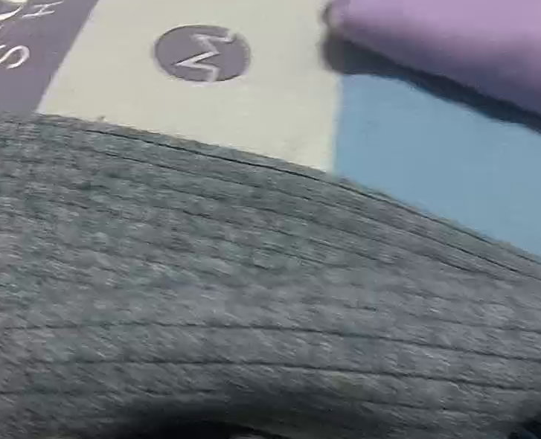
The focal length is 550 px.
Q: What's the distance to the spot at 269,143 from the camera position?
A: ~0.191 m
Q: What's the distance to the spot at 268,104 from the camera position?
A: ~0.200 m
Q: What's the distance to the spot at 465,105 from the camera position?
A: ~0.227 m
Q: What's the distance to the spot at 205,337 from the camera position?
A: ~0.103 m
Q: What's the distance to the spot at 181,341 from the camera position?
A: ~0.102 m
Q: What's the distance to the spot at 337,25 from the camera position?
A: ~0.221 m
